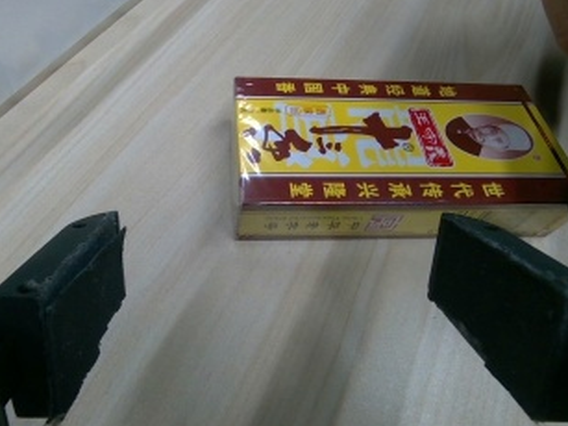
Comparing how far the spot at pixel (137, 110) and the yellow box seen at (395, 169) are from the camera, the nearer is the yellow box seen at (395, 169).
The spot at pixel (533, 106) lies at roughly 16.7 cm from the camera.
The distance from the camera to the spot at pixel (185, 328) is 12.6 cm.
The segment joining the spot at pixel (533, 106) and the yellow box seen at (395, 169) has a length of 7.1 cm.
